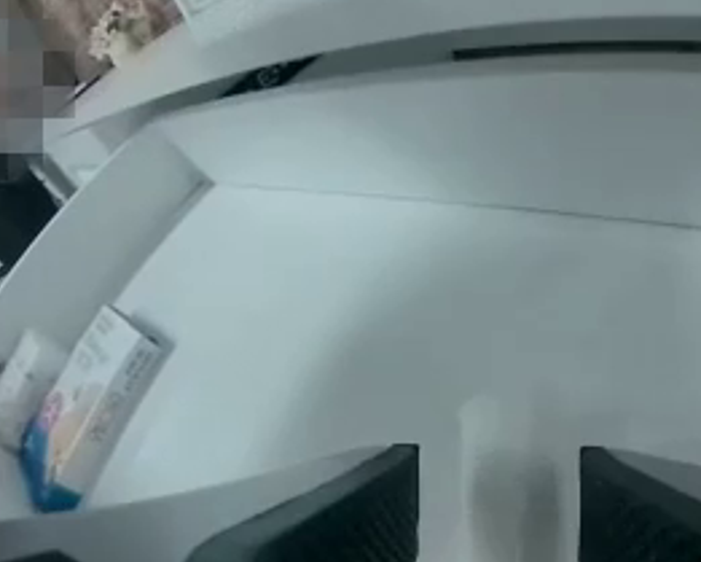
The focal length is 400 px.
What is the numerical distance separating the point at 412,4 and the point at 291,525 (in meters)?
0.120

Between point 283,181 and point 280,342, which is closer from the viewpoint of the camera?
point 280,342

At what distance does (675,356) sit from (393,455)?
10.7 centimetres

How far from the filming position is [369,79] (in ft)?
0.616

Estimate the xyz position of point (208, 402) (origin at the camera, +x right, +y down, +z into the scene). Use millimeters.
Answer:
(-80, 65, 234)

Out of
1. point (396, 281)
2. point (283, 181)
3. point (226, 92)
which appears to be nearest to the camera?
point (396, 281)

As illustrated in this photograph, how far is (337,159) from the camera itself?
0.835ft

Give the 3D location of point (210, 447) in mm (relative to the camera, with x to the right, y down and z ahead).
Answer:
(-74, 84, 214)

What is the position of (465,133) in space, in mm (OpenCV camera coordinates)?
(49, -67, 172)

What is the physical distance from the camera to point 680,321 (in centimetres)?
12.0

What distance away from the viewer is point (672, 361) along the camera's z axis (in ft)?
0.376

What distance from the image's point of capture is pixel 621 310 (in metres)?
0.137

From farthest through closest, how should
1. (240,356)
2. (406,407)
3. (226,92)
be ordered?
(226,92)
(240,356)
(406,407)

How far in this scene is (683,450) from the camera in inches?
3.87

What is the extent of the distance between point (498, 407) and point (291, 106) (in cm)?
19.6

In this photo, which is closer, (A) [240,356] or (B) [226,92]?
(A) [240,356]

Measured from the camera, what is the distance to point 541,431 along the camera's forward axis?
0.131 m

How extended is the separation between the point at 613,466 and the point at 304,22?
0.511 feet

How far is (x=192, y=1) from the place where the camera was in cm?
70.6

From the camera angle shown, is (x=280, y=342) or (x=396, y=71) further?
(x=280, y=342)

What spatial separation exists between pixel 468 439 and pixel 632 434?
0.060 metres

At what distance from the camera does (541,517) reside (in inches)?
4.55

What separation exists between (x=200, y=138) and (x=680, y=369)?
0.374 m
